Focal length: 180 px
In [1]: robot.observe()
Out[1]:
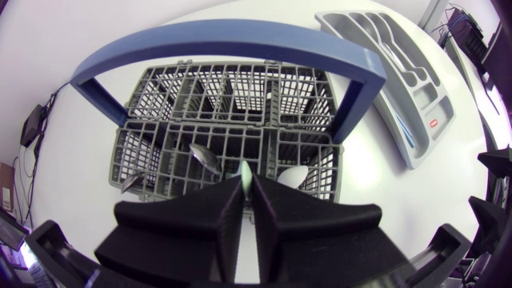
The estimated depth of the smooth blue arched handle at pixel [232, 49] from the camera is 6.4 centimeters.
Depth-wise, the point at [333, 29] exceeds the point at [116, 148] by 13.2 centimeters.
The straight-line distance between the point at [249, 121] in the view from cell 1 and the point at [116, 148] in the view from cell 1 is 14.3 centimeters.
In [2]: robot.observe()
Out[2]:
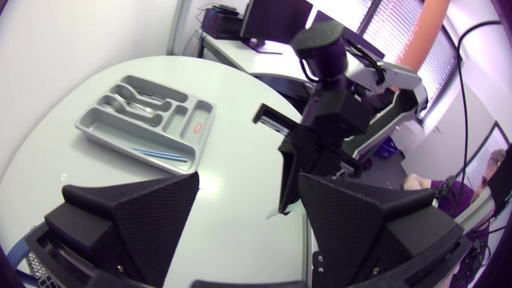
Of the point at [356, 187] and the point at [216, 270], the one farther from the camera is the point at [216, 270].
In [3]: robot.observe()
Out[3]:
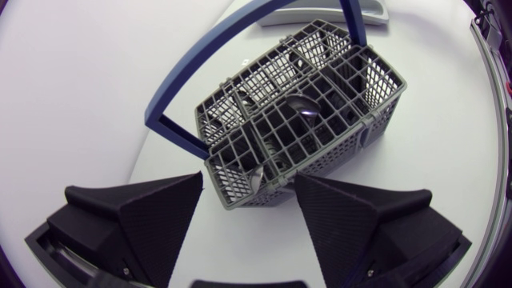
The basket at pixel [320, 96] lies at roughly 16.1 centimeters from the camera.
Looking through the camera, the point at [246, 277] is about 22.6 centimeters away.
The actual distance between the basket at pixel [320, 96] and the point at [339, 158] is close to 8.7 centimeters.
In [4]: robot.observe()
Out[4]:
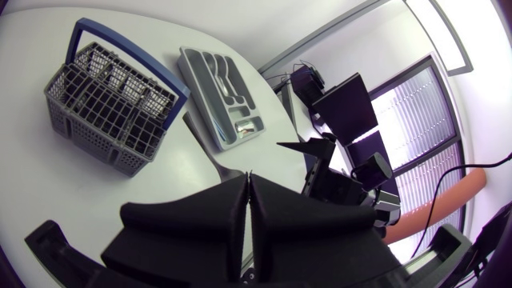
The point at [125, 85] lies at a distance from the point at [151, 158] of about 13.8 centimeters.
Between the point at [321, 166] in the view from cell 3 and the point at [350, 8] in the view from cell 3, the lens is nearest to the point at [350, 8] in the view from cell 3.
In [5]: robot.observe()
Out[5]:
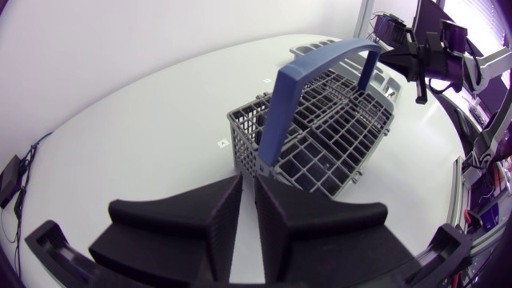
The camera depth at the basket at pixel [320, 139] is 18.7 centimeters.
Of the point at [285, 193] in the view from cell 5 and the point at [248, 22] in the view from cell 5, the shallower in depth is the point at [285, 193] in the view from cell 5.
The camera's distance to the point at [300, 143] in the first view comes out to 14.6 centimeters.
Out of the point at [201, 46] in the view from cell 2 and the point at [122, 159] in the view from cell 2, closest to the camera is the point at [122, 159] in the view from cell 2.
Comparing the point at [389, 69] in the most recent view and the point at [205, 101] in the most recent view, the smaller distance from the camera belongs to the point at [205, 101] in the most recent view.
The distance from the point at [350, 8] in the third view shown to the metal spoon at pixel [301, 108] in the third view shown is 10.6 centimeters.
